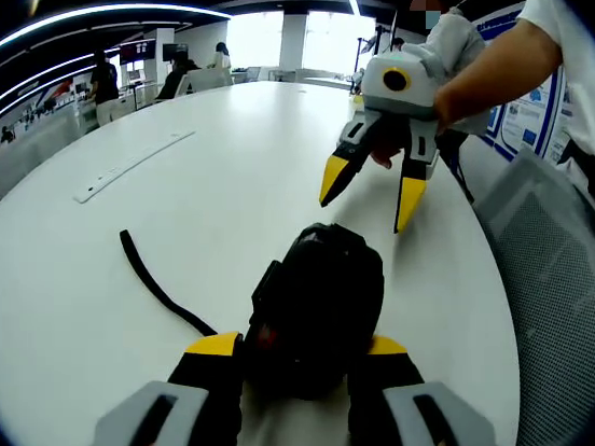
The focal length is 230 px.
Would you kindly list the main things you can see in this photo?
I can see a white table, a dark bulky object, a thin black strip, a long pale ruler-like strip, grippers with yellow tips, a mesh chair back and some people.
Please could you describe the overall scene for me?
This looks like a bright indoor workspace, with a long white surface running towards windows in the background. A dark object sits at the near gripper's yellow tips, while a second yellow-tipped gripper is held by a person on the right. Other people can be seen further back in the room.
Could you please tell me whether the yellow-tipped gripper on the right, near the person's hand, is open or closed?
Its yellow-tipped jaws are open.
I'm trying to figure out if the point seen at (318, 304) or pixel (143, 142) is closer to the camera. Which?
point seen at (318, 304)
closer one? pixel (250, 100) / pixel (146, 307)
pixel (146, 307)
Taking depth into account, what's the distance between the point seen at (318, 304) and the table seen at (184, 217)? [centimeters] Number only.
19.9
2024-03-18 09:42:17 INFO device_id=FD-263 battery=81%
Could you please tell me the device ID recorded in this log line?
FD-263
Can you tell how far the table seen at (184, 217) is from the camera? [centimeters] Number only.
22.4
